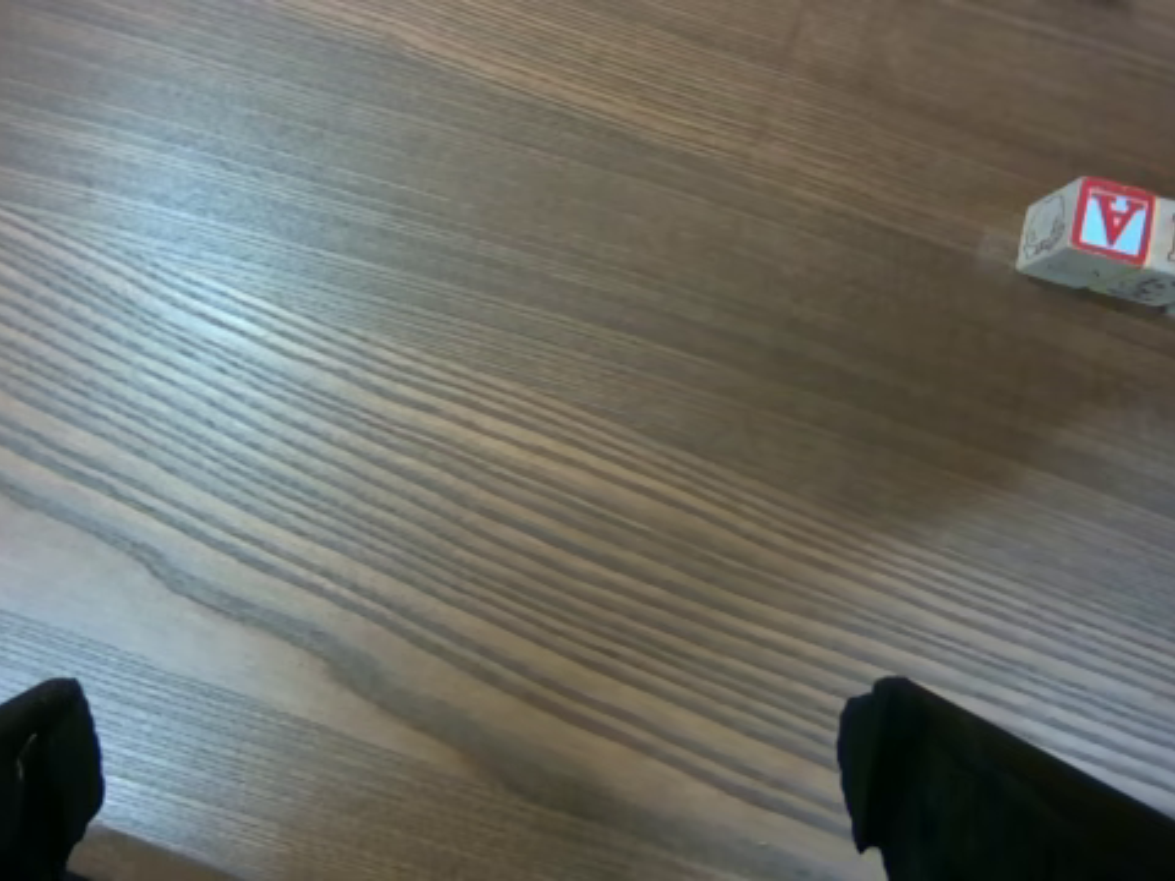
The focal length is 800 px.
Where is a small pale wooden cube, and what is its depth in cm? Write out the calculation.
Location: (1092, 221)
Edges: (1076, 287), (1097, 179)
Size in pixels = √((1097 − 1076)² + (287 − 179)²) = 110 px
Real size ≈ 4.3 cm
Distance from the camera = focal length × real size / size in pixels = 800 × 4.3 / 110 = 31.3 cm
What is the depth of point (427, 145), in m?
0.336
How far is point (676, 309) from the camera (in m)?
0.329
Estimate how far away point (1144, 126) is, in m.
0.338
